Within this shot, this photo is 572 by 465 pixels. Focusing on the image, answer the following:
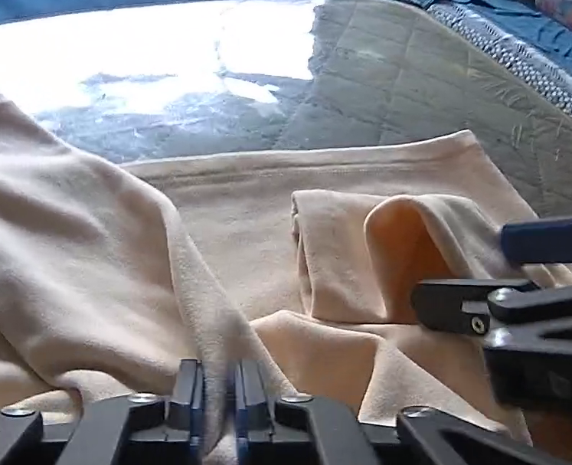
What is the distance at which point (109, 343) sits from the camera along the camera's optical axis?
18.0 centimetres

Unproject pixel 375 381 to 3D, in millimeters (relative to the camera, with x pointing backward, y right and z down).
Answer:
(-181, 30, 48)

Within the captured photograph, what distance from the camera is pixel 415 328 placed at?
0.211 meters

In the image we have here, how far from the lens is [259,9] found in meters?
0.481

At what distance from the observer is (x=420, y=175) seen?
31.9 cm

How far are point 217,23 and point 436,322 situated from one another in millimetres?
335

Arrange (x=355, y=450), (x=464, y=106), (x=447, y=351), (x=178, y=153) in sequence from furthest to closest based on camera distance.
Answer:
(x=464, y=106)
(x=178, y=153)
(x=447, y=351)
(x=355, y=450)

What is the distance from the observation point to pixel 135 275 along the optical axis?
218 mm

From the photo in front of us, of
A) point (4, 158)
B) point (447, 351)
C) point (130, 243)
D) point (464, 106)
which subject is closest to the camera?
point (447, 351)

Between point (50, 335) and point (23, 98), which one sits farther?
point (23, 98)

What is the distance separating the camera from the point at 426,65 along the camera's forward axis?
0.449 m

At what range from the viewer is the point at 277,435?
10.6 cm

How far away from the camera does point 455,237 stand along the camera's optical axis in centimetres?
21.6

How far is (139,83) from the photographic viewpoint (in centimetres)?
35.3

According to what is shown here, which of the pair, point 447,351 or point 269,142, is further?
point 269,142

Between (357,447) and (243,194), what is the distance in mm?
200

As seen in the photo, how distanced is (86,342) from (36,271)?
0.139 ft

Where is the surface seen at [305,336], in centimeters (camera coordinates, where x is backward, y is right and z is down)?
(-19.6, 0.7, 3.6)

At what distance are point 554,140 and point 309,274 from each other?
0.272 m

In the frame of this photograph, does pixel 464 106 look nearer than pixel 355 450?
No

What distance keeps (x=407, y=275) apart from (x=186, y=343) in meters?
0.091

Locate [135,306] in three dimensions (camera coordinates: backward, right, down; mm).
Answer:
(-205, -55, 27)

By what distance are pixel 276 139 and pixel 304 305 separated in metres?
0.129
